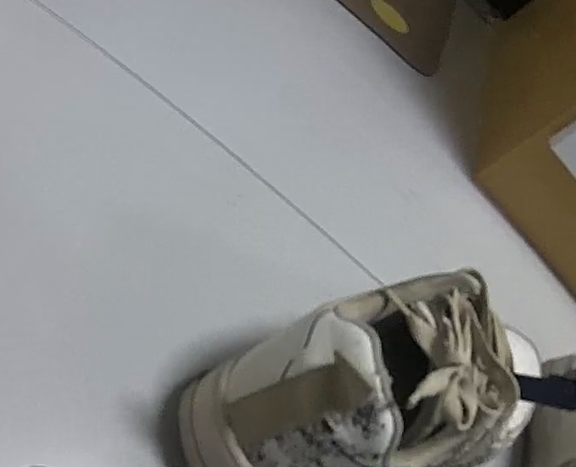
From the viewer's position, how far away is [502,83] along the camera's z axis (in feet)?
2.525

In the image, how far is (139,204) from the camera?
1.189ft

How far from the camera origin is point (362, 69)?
611mm

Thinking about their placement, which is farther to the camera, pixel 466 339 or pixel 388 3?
pixel 388 3

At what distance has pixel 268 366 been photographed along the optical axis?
10.34 inches

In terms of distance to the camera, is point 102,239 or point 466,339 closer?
point 466,339

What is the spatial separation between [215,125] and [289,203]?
7.6 cm

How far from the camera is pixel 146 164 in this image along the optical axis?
381 mm

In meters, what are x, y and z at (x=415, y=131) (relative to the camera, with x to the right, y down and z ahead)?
(0.127, -0.103, 0.612)

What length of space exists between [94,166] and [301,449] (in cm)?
20.8

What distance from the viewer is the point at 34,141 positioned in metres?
0.339

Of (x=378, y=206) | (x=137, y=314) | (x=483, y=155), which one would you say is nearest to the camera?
(x=137, y=314)

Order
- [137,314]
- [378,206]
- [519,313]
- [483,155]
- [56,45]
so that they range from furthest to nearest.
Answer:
[483,155], [519,313], [378,206], [56,45], [137,314]

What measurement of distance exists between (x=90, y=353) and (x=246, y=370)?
0.084 meters

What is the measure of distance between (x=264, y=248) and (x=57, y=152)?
144mm

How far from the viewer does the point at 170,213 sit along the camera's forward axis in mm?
373

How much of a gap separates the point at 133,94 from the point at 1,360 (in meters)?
0.208

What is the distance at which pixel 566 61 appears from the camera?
0.646m

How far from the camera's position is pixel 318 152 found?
0.493 metres

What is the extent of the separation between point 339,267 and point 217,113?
0.140m

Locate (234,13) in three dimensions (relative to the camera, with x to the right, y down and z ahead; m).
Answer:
(-0.043, -0.195, 0.529)

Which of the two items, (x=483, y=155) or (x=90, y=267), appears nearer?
(x=90, y=267)

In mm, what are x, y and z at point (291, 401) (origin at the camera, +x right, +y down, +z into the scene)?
(2, 67, 246)
